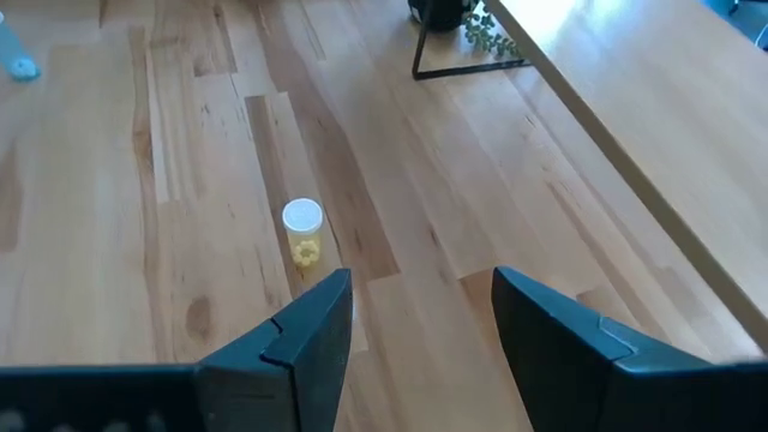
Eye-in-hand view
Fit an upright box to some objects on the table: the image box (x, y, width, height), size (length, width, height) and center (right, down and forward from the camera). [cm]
1. clear bottle with white lid: [282, 198, 42, 70], [2.6, 2.4, 6.1], [-5.9, 1.6, 29.1] cm

